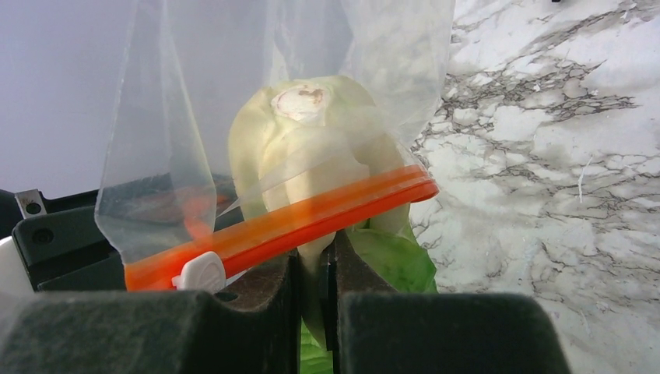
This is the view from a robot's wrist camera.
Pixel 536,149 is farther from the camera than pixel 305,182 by 213 mm.
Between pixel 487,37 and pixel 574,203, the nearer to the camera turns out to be pixel 574,203.
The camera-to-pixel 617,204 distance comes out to 258 mm.
